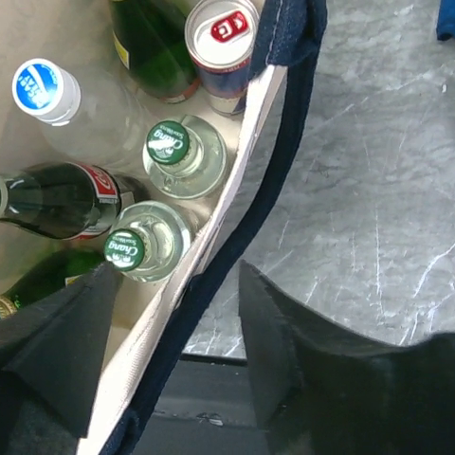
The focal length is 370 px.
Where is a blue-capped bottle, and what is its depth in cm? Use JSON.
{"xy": [96, 122], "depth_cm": 23.3}
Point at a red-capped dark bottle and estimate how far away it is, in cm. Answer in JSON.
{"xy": [63, 201], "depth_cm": 23.3}
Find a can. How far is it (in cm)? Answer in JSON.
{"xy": [220, 26], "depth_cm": 25.3}
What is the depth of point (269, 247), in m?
0.385
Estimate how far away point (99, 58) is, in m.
0.302
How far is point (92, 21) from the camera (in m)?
0.275
